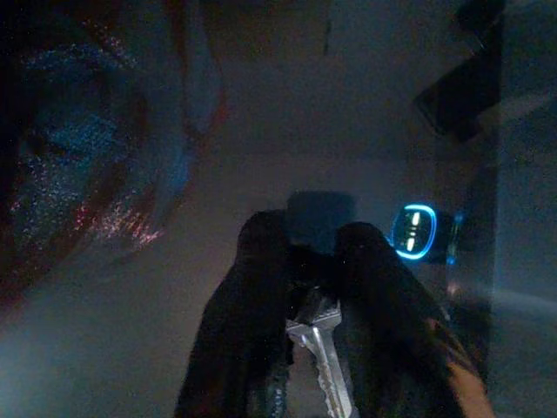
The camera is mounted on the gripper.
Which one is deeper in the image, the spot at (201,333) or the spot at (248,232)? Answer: The spot at (248,232)
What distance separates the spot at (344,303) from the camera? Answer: 8.3 cm
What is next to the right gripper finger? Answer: A glowing blue-white ring is next to the right gripper finger.
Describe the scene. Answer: In a dim setting, two dark gripper fingers reach in from the bottom with a metal key between them. A glowing blue-white ring stands out on the right, and a shiny, crinkled, see-through material with reddish and bluish glints is at the left. The surface behind is plain and grey.
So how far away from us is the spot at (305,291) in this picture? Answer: 9.6 cm
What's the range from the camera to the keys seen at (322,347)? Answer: 9.3 cm
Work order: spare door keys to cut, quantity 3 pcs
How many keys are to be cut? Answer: 3 pcs
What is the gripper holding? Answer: A key with a silver blade
